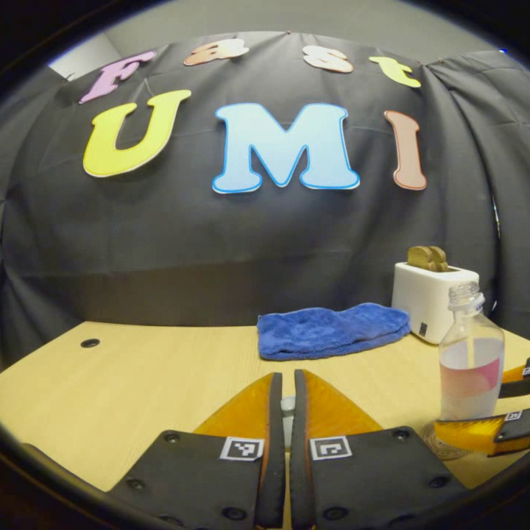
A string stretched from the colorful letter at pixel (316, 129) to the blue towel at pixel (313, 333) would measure 63.8 cm.
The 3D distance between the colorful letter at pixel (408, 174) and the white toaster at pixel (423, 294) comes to 47.4 cm.
